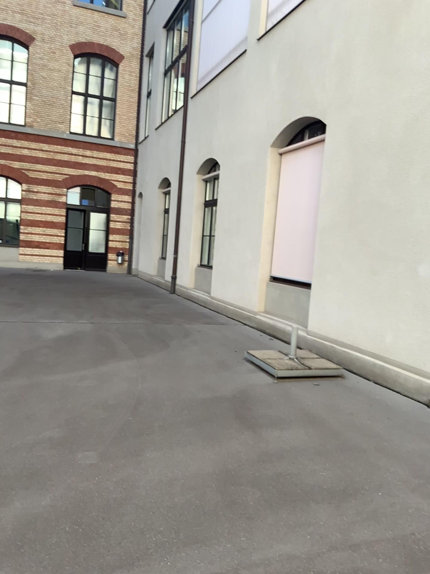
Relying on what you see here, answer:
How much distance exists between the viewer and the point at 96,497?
103 inches

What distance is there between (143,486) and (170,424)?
3.25 ft

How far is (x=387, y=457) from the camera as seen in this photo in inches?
134

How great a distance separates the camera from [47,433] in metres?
3.47

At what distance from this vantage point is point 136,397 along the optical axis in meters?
4.33

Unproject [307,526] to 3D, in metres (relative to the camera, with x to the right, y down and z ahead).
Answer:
(0.47, 1.24, 2.48)

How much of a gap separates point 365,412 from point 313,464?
131cm

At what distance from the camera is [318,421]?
402 cm

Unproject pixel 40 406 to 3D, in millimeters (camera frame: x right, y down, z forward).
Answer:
(-1450, 994, 3971)

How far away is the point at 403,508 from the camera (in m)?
2.72

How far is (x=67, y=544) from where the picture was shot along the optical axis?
87.8 inches

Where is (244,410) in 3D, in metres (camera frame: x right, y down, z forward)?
(0.24, 1.08, 4.16)

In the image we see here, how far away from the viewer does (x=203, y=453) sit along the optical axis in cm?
328

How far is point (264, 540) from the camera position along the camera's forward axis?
2346 millimetres

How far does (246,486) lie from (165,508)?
1.75 feet
